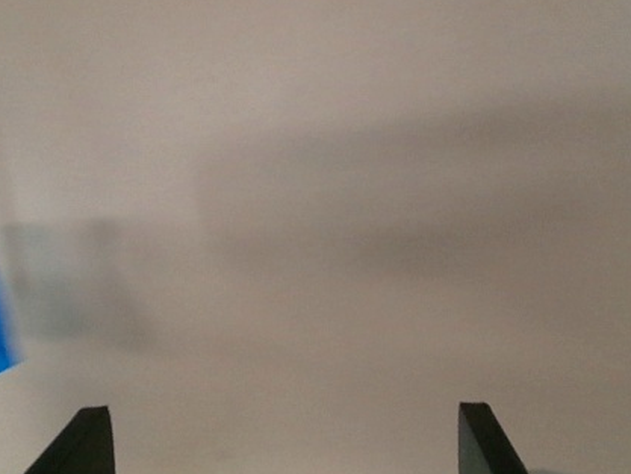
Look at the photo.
(1) I'm trying to figure out if the spot at pixel (254, 144) or the spot at pixel (6, 240) is closer to the camera. Which? Use a full sentence.
Solution: Comparing how far the spot at pixel (254, 144) and the spot at pixel (6, 240) are from the camera, the nearer is the spot at pixel (254, 144).
(2) Tell me how far into the scene the spot at pixel (251, 452) sits, measured from the camera. Answer in a sentence.
Solution: The distance between the camera and the spot at pixel (251, 452) comes out to 632mm.
(3) Which is the more distant of the spot at pixel (401, 394) and the spot at pixel (20, 53)? Use a full sentence.
Solution: Given the spot at pixel (401, 394) and the spot at pixel (20, 53), the farther one from the lens is the spot at pixel (20, 53).
(4) The spot at pixel (53, 132) vs the spot at pixel (164, 115): is the first one farther from the camera? Reply YES or NO.
Solution: YES
(5) Could you work out the distance between the spot at pixel (401, 394) and the spot at pixel (254, 144)? Use a full sentence.
Solution: A string stretched from the spot at pixel (401, 394) to the spot at pixel (254, 144) would measure 252mm.
